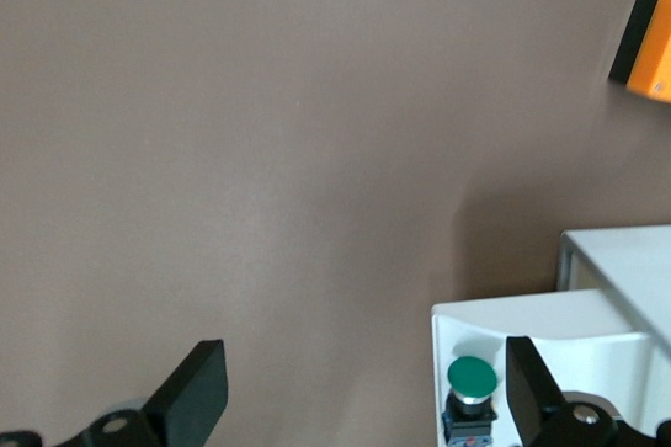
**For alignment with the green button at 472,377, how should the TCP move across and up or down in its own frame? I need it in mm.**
Go 70 mm right and 118 mm down.

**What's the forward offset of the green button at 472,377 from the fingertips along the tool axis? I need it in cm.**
Still 18 cm.

